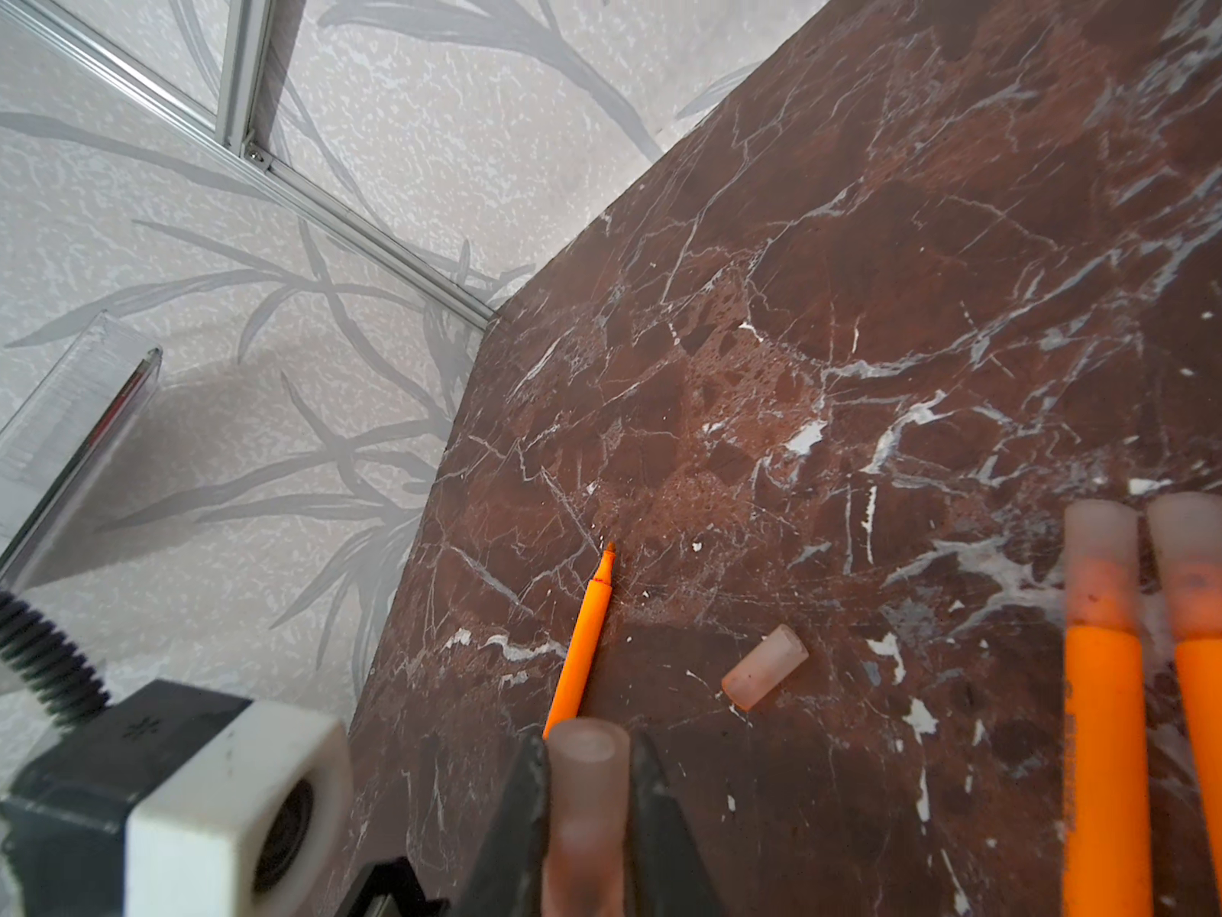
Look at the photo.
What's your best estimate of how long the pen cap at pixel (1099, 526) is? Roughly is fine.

In the real world, the longest dimension of the pen cap at pixel (1099, 526) is about 34 mm.

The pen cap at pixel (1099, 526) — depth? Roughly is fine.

The estimated depth of the pen cap at pixel (1099, 526) from the camera is 149 mm.

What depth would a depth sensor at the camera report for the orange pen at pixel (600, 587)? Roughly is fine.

The estimated depth of the orange pen at pixel (600, 587) from the camera is 320 mm.

